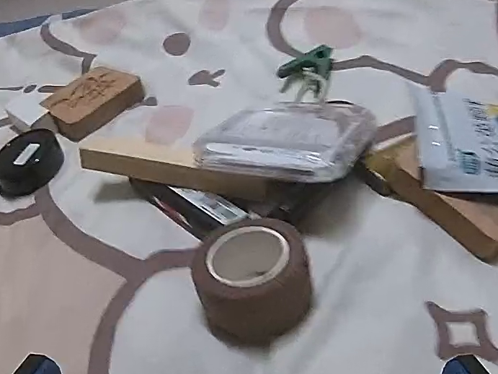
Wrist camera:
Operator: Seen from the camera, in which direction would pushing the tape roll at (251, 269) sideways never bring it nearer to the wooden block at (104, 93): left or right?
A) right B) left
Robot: A) right
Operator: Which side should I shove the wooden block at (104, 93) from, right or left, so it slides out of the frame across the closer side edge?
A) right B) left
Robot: A) right
